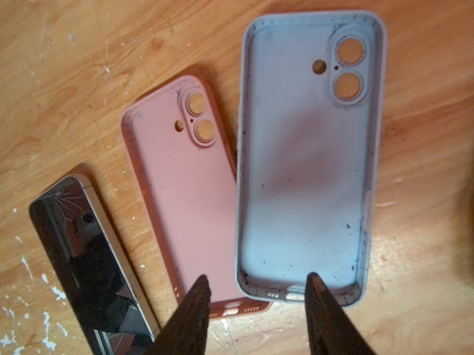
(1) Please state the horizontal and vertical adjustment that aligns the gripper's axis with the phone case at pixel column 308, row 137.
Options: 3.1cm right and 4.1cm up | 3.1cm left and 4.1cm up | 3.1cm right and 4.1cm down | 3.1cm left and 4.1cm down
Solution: 3.1cm right and 4.1cm up
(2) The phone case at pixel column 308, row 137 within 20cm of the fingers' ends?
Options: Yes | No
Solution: Yes
